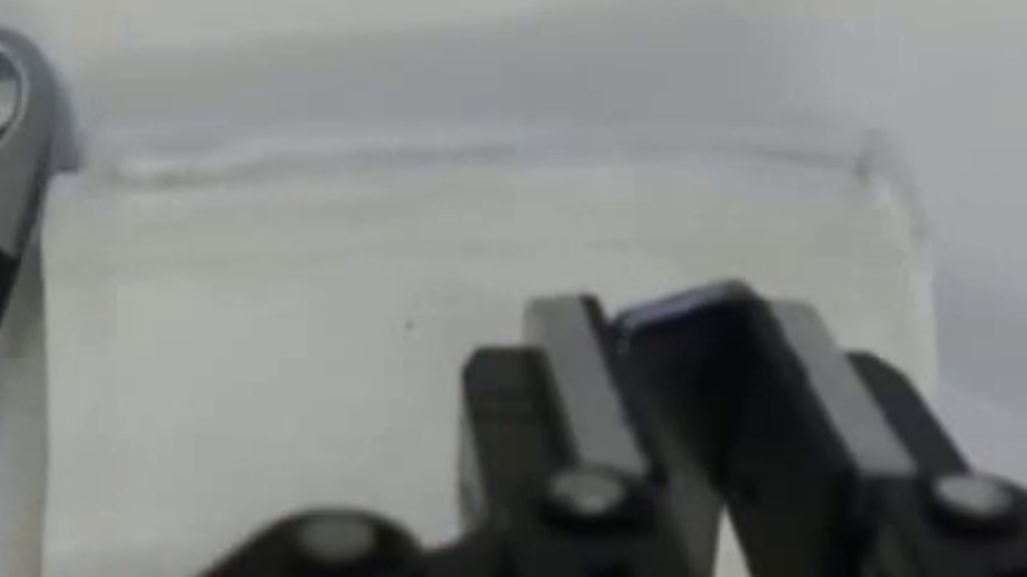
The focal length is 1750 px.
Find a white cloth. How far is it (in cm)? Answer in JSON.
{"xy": [287, 275], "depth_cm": 27.3}
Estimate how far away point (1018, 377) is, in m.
0.294
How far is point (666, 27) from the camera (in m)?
0.290
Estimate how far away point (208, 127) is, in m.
0.293
